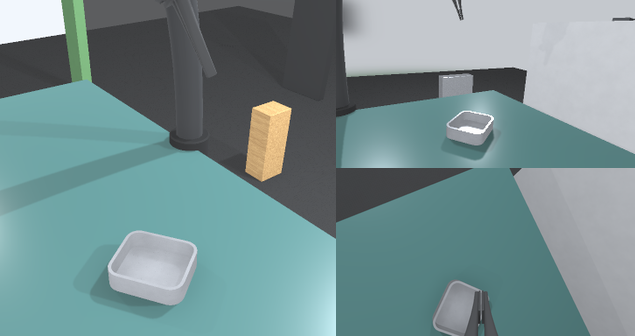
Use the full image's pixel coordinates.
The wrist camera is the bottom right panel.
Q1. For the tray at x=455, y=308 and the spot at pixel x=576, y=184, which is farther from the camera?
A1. the spot at pixel x=576, y=184

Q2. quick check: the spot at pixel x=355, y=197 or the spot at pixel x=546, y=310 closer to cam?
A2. the spot at pixel x=546, y=310

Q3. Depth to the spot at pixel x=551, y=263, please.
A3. 19.7 inches

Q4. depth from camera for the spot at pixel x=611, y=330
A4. 30.9 inches

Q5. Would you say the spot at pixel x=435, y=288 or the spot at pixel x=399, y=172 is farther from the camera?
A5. the spot at pixel x=399, y=172

